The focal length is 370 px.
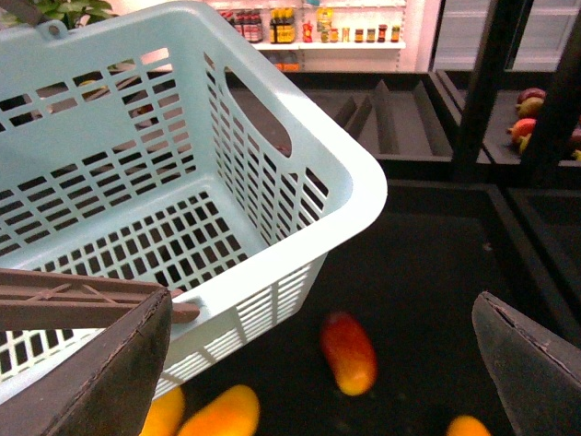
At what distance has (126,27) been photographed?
1.017 ft

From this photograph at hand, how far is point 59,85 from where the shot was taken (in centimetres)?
32.5

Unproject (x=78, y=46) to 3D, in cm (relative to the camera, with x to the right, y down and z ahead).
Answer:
(-17.4, -14.1, 30.1)

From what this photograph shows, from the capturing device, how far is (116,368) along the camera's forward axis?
73 millimetres

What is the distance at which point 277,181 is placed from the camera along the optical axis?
294mm

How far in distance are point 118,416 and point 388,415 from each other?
45.0cm

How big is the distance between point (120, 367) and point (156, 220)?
0.364m

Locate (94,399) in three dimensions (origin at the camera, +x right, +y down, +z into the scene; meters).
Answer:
(-0.036, 0.034, 0.067)

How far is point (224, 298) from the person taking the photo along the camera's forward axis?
160mm

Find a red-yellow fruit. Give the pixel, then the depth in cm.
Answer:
[348,353], 46.3 cm

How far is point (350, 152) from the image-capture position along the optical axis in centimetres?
20.8

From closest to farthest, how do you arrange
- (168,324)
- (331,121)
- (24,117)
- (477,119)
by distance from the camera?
1. (168,324)
2. (331,121)
3. (24,117)
4. (477,119)

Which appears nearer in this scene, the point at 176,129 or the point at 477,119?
the point at 176,129

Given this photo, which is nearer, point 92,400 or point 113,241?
point 92,400

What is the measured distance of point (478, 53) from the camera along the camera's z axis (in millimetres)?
649

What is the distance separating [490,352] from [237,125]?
0.897ft

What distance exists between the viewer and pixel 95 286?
5.28 inches

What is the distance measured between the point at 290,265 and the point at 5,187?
30.9 centimetres
